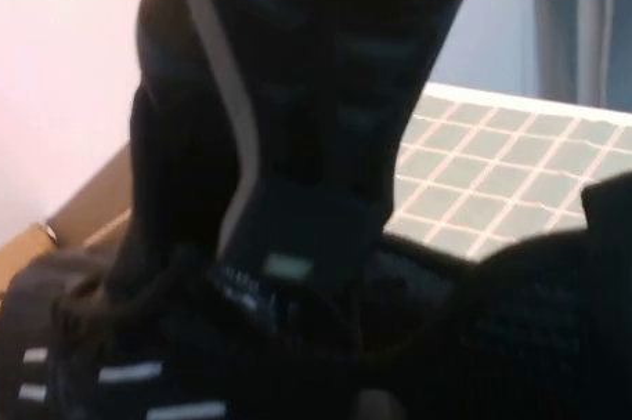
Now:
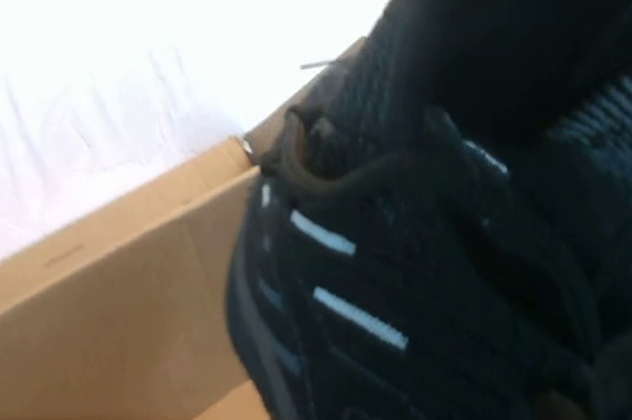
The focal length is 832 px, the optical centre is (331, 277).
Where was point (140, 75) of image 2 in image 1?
out of view
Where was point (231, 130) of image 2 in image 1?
[32, 217]
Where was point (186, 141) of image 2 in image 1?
out of view
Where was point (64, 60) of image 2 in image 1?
out of view
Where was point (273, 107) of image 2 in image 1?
[70, 190]
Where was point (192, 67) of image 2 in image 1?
out of view
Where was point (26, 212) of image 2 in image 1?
out of view
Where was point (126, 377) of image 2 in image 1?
out of view
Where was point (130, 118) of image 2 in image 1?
out of view
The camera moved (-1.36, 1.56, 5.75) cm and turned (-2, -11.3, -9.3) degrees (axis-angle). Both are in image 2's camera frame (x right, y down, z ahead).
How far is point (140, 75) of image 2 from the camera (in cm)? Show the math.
Match in image 1: out of view, so can't triangulate
Depth ≈ 58.1 cm
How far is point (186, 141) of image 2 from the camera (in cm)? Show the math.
Match in image 1: out of view, so can't triangulate
Depth ≈ 62.5 cm
